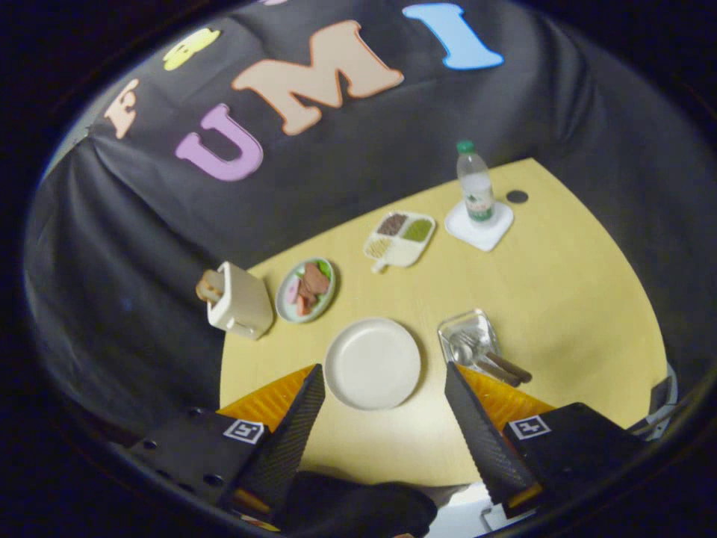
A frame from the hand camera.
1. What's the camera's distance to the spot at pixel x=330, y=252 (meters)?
0.730 meters
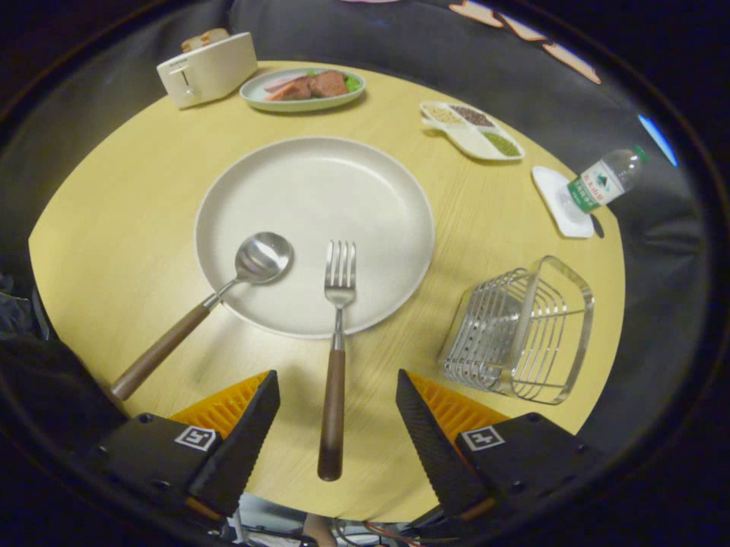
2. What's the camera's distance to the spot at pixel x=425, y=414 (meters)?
0.093 meters
